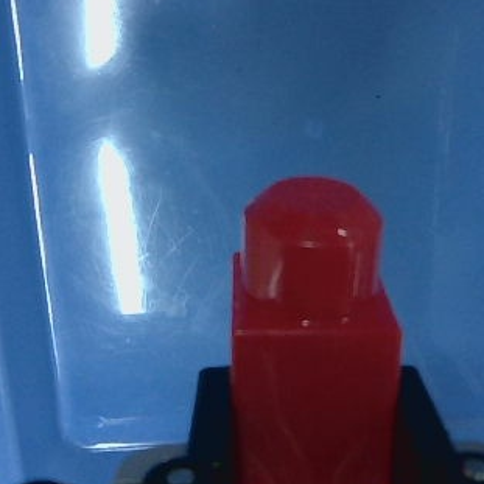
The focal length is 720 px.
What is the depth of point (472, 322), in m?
0.30
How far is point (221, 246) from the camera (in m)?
0.28
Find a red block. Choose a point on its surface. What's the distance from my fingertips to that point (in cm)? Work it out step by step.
Where the fingertips would meet: at (307, 411), depth ≈ 16.0 cm
Red block: at (315, 371), depth ≈ 13.2 cm
Ahead = object depth - fingertip depth = 13.2 - 16.0 = -2.8 cm
Right of the fingertips ≈ -0.1 cm
Down from the fingertips ≈ -1.8 cm
Distance = √(ahead² + right² + down²) = √((-2.8)² + (-0.1)² + (-1.8)²) = 3.3 cm
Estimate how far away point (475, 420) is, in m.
0.31
